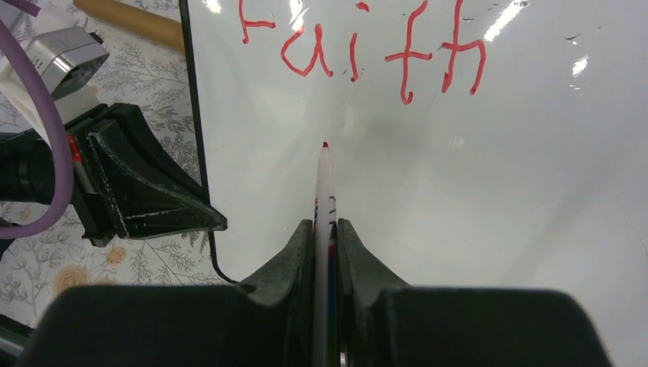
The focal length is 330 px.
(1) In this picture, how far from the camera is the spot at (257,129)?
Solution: 0.236 meters
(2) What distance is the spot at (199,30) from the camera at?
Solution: 0.210 meters
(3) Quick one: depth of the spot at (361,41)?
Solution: 0.192 meters
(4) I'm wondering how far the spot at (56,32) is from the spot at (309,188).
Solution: 0.186 meters
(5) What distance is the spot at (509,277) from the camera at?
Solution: 0.255 meters
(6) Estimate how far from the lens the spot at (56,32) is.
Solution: 0.199 meters
